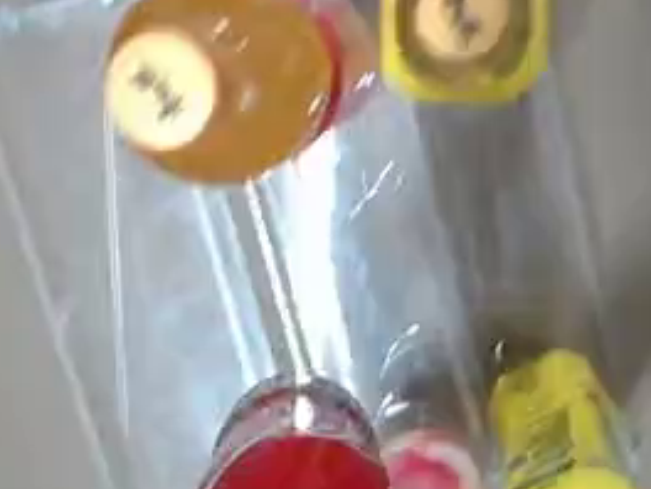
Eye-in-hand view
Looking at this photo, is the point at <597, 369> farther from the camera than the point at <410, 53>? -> Yes.
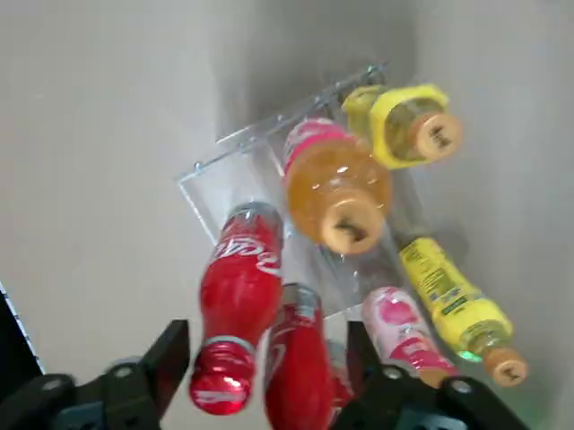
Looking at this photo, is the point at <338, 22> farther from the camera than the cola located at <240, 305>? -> Yes.
